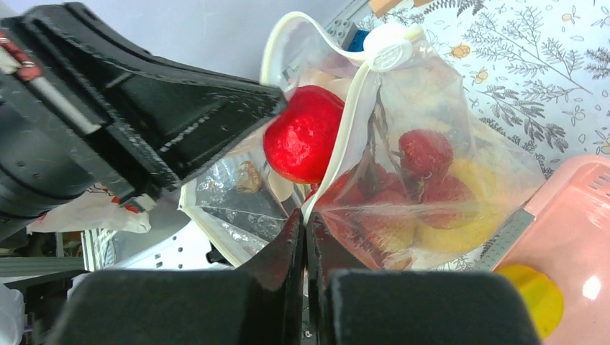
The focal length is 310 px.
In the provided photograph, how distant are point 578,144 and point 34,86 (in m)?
0.430

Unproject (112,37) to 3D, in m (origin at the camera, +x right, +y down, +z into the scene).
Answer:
(-0.101, -0.072, 0.159)

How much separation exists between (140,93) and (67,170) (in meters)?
0.054

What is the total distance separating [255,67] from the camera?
1.902 ft

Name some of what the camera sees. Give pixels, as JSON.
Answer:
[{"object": "clear zip-top bag", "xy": [431, 165]}]

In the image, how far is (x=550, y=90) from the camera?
0.333m

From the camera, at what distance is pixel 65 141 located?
0.458 feet

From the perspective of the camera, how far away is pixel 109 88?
150mm

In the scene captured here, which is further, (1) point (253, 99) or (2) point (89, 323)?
(1) point (253, 99)

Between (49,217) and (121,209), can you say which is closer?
(49,217)

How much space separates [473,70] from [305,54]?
0.919ft

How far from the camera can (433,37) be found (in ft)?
1.357

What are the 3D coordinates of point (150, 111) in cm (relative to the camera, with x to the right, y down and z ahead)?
(-8.4, -3.5, 16.5)

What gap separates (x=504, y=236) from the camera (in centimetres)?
27.1

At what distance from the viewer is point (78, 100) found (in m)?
0.136

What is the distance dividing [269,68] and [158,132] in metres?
0.075

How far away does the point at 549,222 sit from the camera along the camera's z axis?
30.9 centimetres

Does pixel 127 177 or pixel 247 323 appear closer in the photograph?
pixel 247 323
